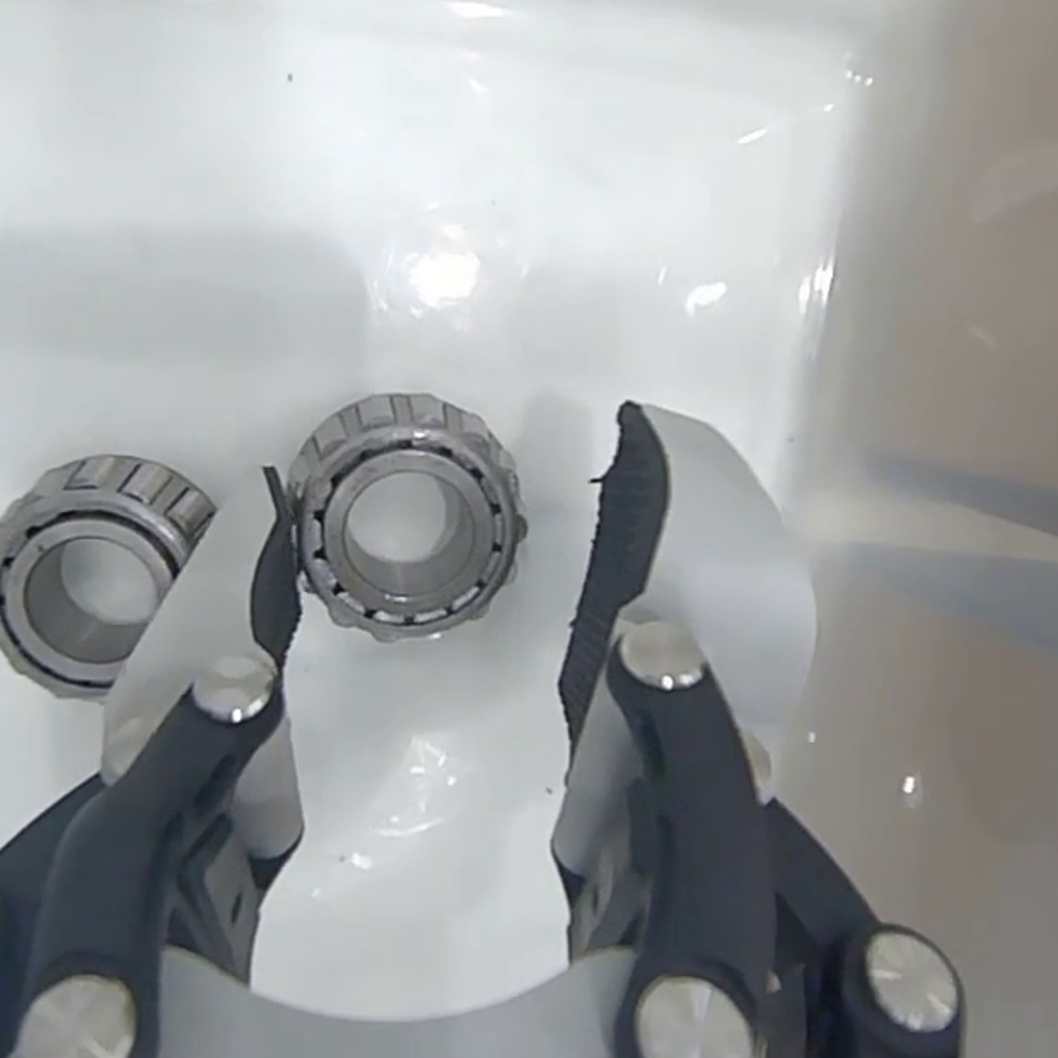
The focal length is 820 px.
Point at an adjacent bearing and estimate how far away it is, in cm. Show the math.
Pixel: (79, 565)
Edge pixels: (16, 667), (141, 459)
Size in pixels = sqrt((141 - 16)^2 + (667 - 459)^2) = 243 px
Actual size ≈ 3.6 cm
Depth = focal length * actual size / size in pixels = 820 * 3.6 / 243 = 12.1 cm
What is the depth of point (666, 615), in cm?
9.4
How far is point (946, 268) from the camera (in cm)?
11.0
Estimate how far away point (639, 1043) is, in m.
0.06
